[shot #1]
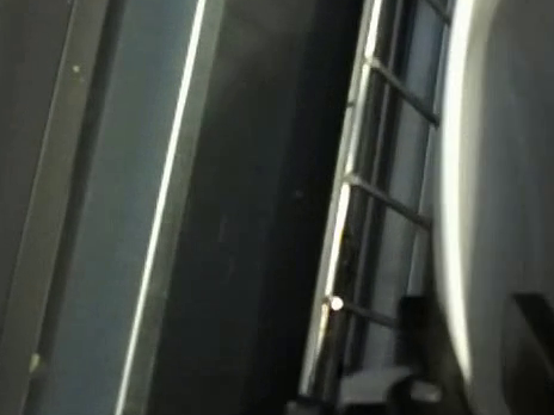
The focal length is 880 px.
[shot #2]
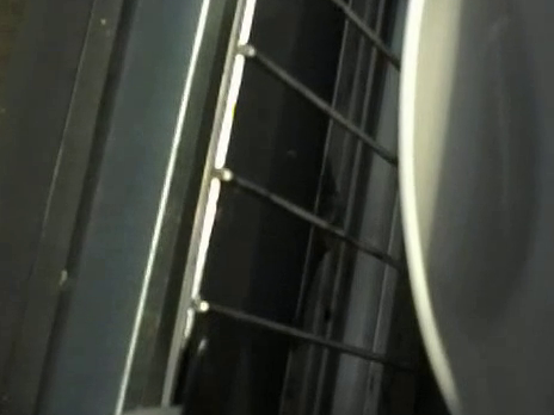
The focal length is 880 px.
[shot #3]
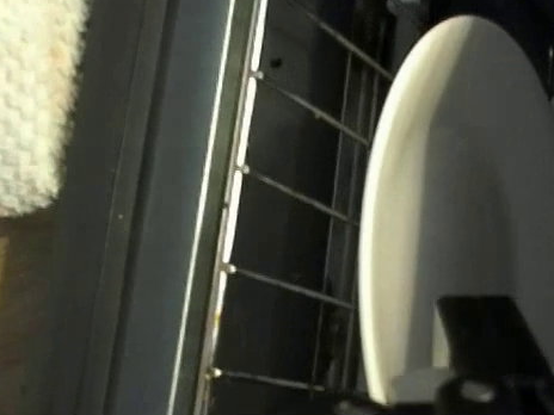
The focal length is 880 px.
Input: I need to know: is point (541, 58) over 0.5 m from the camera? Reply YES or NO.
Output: NO.
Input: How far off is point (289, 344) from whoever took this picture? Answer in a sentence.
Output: From the lens, point (289, 344) is about 0.311 m away.
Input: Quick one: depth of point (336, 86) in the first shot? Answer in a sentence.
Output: Looking through the camera, point (336, 86) in the first shot is about 0.272 m away.
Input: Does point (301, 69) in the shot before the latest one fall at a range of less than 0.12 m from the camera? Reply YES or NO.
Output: NO.
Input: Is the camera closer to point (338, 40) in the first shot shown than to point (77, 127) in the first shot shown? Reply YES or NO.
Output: NO.
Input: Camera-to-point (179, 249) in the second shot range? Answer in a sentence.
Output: Relative to the camera, point (179, 249) in the second shot sits at a depth of 0.199 m.
